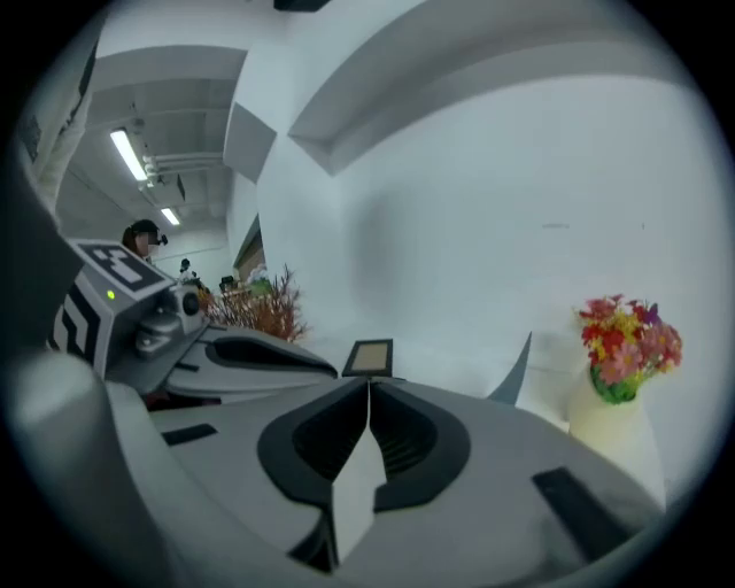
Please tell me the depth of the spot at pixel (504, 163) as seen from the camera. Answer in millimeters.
Somewhere near 208 millimeters.
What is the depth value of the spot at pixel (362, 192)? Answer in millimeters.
It's roughly 451 millimeters from the lens.
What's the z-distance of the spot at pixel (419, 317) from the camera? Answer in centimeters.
It's about 42.5 centimeters away.
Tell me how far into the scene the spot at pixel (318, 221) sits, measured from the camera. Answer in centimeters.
Close to 51.3 centimeters.
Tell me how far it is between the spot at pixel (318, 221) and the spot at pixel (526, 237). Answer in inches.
~20.8 inches
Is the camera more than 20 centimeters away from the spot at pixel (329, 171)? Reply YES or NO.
YES
